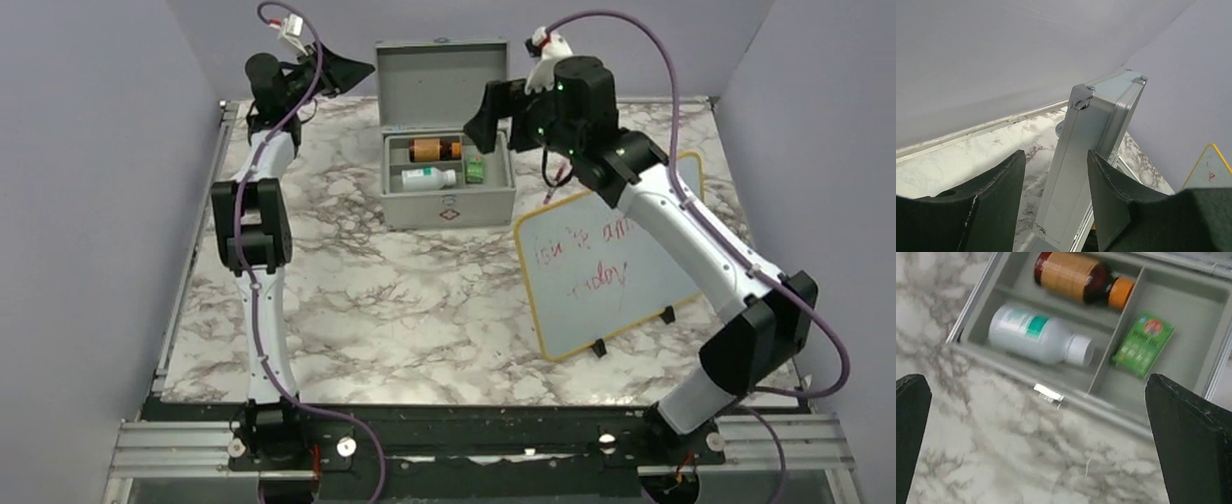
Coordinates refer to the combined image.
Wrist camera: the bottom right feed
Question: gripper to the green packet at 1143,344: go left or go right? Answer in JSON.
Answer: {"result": "right"}

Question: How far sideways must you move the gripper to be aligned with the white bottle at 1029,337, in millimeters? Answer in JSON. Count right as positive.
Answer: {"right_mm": -13}

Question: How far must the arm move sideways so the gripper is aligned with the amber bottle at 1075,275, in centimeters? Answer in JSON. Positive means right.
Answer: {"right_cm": 3.2}

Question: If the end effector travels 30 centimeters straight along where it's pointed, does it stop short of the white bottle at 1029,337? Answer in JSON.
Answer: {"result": false}

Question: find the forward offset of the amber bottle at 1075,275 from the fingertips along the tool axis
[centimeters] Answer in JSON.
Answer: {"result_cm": 20.6}

